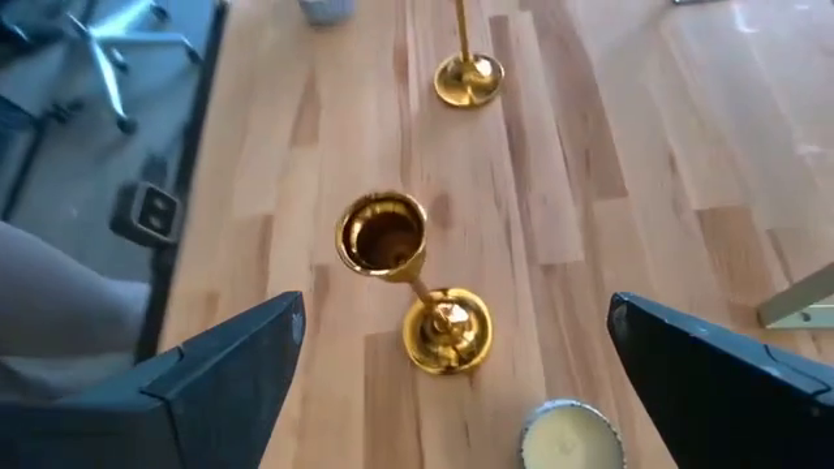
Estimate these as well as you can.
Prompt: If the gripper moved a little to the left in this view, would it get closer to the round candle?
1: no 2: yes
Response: 1

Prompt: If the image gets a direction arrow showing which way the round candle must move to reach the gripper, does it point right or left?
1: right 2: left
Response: 2

